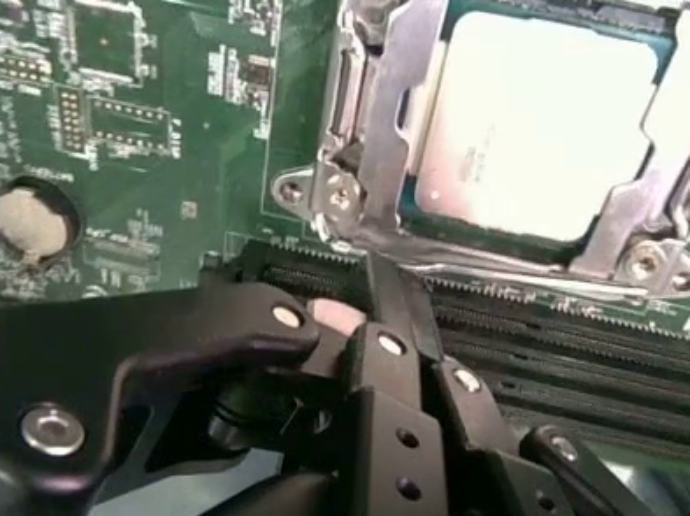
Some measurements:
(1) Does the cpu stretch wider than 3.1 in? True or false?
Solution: false
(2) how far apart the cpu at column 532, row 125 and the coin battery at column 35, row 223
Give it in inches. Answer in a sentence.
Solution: The vector from the cpu to the coin battery has a length of 4.9 in.
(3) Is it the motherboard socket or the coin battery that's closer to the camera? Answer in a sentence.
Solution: Of the motherboard socket and the coin battery, the one in front from the camera's view is the motherboard socket.
